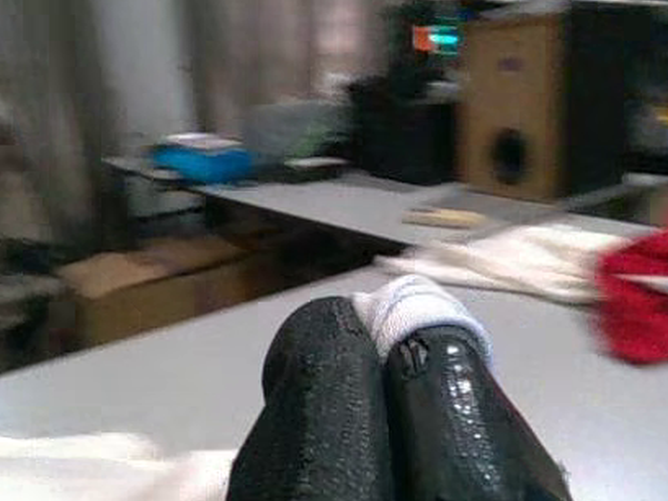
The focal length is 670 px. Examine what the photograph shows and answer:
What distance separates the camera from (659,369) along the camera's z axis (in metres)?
0.601

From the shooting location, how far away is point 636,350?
618mm

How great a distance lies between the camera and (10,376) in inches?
28.01

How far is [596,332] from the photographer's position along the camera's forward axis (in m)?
0.678

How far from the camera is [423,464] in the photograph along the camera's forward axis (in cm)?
6.4

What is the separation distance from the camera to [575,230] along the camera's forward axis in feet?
3.006

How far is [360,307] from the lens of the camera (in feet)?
0.309

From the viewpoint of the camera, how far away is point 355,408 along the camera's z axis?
0.222 feet

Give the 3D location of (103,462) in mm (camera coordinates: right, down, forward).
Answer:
(-153, 141, 432)

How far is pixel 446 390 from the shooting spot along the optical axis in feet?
0.231

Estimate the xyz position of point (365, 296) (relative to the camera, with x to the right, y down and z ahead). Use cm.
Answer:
(0.5, 0.7, 9.8)

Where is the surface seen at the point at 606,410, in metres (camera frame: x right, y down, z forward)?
(0.222, 0.131, 0.542)
